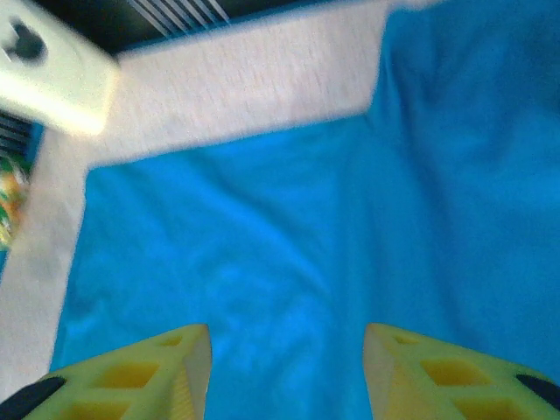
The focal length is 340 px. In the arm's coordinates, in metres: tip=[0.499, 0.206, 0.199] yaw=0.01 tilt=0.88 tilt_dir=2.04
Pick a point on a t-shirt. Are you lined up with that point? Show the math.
T-shirt: at (289, 246)
Spot straight below the gripper: (405, 325)
Error right in the picture ~ -0.091 m
Error up in the picture ~ 0.068 m
Picture right, in the arm's axes = (cos(yaw), sin(yaw)) = (cos(0.01), sin(0.01)) = (1.000, 0.010)
Picture up, in the arm's axes = (-sin(yaw), cos(yaw)) = (-0.010, 1.000)
Move = error right * picture right + error up * picture up = -0.091 * (1.000, 0.010) + 0.068 * (-0.010, 1.000) = (-0.092, 0.067) m
Target = tip + move = (0.499, 0.206) + (-0.092, 0.067) = (0.407, 0.273) m
Distance to move = sqrt((-0.092)**2 + 0.067**2) = 0.114 m
Lined up (within 0.02 m)? 0.114 >= 0.02, so no
